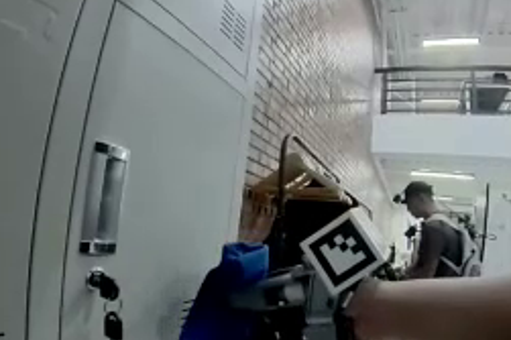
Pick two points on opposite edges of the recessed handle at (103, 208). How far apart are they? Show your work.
Actual size ≈ 10.5 cm
Endpoints: (98, 253), (111, 143)
Size in the image = √((111 − 98)² + (253 − 143)²) = 111 px
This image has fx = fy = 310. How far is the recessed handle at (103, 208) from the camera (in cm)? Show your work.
Distance = focal length × actual size ÷ size in the image = 310 × 10.5 ÷ 111 = 29.3 cm
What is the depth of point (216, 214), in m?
0.441
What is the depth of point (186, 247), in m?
0.389
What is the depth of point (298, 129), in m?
1.994
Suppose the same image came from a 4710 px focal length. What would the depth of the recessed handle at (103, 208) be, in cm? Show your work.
Distance = focal length × actual size ÷ size in the image = 4710 × 10.5 ÷ 111 = 445.5 cm
